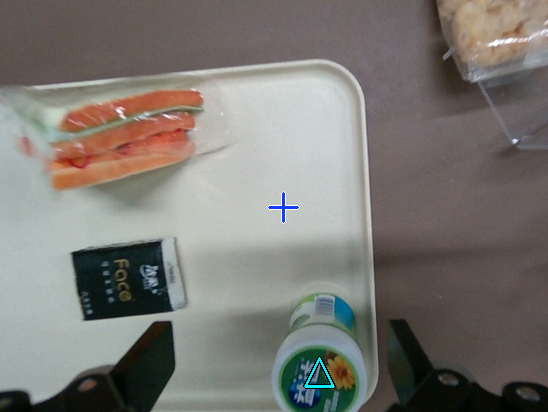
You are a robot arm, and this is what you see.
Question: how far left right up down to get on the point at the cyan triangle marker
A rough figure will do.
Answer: 0.02 m right / 0.05 m down.

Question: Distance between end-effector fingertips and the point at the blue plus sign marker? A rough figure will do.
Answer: 0.14 m.

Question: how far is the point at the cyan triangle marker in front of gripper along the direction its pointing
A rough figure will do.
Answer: 0.04 m.

